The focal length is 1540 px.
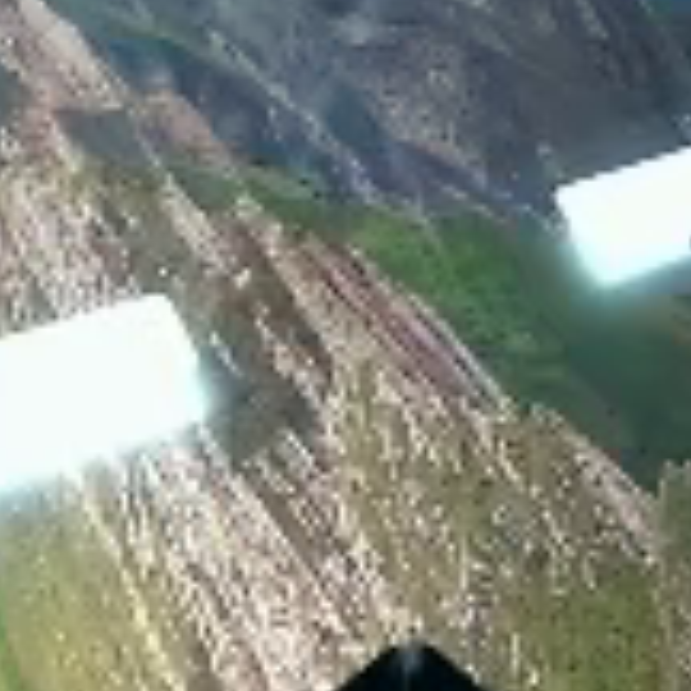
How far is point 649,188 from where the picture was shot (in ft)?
2.232

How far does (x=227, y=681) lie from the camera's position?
1.582 feet

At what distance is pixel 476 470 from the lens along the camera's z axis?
0.563m

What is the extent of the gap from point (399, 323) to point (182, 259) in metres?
0.086

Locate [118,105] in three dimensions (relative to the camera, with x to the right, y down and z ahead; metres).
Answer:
(-0.088, -0.092, 0.604)

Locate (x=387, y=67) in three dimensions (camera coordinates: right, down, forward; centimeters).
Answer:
(1.8, -11.9, 66.9)

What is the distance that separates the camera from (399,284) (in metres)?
0.602

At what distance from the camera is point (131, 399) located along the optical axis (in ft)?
1.747

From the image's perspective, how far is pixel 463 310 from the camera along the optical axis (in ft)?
1.989

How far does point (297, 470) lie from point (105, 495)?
70 millimetres

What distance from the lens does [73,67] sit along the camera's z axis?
609mm

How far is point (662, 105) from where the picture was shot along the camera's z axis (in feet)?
2.342

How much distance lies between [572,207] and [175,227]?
177mm

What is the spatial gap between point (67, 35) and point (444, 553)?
10.03 inches

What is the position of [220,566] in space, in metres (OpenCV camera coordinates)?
(-0.041, 0.073, 0.507)

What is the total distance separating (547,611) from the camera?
1.764 feet

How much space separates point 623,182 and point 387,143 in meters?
0.111

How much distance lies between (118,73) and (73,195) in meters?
0.066
